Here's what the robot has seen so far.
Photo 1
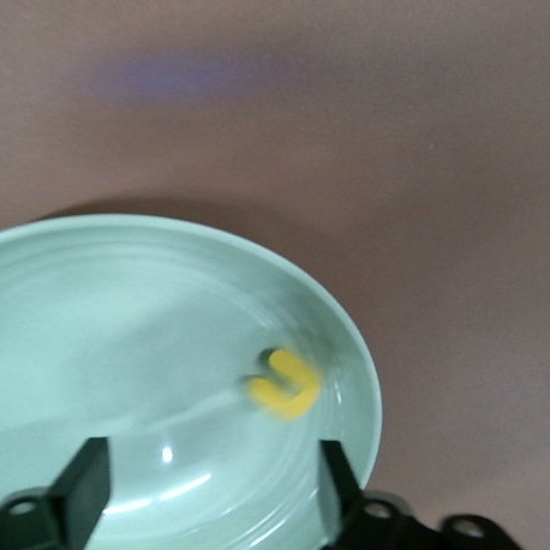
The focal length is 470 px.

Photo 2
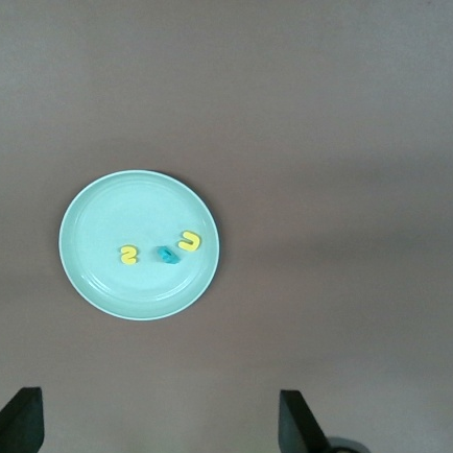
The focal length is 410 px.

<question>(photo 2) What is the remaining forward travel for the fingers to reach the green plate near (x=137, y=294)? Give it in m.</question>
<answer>0.378</answer>
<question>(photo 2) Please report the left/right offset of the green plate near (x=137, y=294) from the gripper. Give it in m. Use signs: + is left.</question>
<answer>0.058</answer>
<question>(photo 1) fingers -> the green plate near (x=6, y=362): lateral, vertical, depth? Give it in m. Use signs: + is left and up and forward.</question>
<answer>0.074, 0.034, 0.004</answer>
